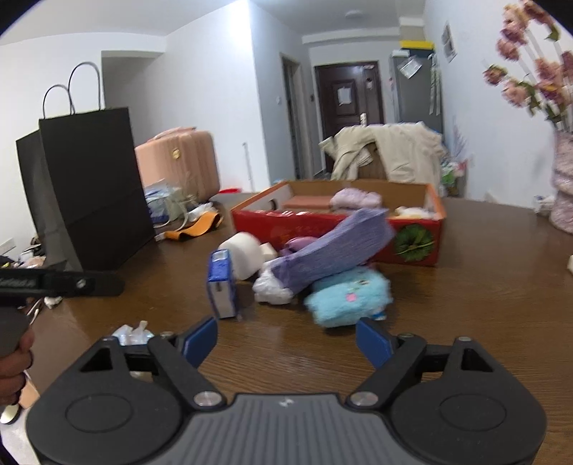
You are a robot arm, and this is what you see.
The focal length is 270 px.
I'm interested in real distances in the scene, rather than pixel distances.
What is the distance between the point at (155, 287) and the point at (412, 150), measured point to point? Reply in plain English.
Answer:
The distance separating the point at (155, 287) and the point at (412, 150) is roughly 3.6 feet.
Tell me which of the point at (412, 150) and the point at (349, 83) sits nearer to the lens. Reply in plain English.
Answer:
Comparing how far the point at (412, 150) and the point at (349, 83) are from the camera, the nearer is the point at (412, 150).
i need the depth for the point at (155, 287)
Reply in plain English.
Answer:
The distance between the lens and the point at (155, 287) is 1.2 feet.
